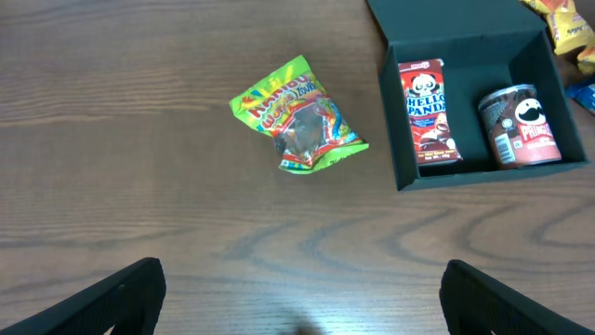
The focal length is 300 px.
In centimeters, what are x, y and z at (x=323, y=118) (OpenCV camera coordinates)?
(3.3, -6.6, 41.1)

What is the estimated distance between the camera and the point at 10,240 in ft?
1.447

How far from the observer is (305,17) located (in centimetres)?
49.9

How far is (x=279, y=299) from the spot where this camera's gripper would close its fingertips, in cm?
33.7

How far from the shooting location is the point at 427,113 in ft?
1.280

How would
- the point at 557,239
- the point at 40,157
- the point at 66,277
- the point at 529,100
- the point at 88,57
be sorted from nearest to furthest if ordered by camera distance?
1. the point at 529,100
2. the point at 557,239
3. the point at 66,277
4. the point at 40,157
5. the point at 88,57

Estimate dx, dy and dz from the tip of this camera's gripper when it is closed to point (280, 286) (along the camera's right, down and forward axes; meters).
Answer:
(-0.025, 0.125, 0.308)

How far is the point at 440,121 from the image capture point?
38.5 cm

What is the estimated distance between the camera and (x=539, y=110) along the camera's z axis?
14.53 inches

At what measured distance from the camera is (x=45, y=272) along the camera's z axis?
0.427 metres

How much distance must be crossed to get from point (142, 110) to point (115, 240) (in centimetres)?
20.2

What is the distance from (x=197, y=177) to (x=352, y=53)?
0.307m

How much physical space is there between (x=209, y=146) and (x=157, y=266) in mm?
379

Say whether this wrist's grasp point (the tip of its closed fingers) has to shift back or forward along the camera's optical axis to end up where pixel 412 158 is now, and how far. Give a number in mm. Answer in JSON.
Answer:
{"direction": "forward", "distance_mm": 258}

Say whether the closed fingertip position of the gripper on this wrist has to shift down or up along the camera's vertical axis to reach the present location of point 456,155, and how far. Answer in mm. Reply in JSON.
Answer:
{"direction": "up", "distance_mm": 48}

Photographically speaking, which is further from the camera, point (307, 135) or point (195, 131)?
point (195, 131)

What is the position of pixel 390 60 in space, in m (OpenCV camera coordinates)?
(0.120, -0.141, 0.397)

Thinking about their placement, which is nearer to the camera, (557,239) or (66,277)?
(557,239)

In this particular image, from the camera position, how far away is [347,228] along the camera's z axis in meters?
0.416

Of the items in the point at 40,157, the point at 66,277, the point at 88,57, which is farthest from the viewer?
the point at 88,57

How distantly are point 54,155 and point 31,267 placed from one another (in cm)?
16.6

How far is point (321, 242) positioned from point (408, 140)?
17.6 cm

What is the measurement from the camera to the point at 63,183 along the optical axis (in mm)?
457

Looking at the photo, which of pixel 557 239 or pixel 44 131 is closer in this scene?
pixel 557 239

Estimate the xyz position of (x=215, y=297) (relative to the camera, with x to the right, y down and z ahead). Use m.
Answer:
(-0.114, 0.175, 0.406)

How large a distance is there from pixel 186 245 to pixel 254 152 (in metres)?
0.163

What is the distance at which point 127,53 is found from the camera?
0.505 metres
